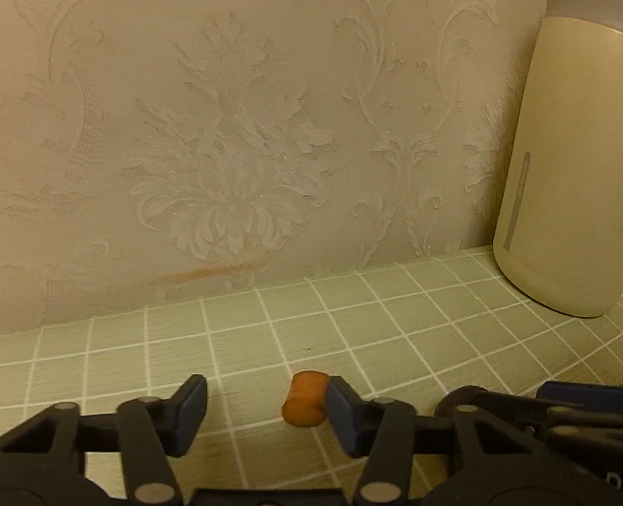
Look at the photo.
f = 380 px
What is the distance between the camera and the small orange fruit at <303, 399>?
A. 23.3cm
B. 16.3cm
B
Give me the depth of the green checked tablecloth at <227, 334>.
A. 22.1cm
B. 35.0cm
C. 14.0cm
A
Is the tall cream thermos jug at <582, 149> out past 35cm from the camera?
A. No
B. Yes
A
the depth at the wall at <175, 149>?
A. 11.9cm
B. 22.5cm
B
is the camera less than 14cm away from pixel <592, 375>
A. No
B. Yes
A
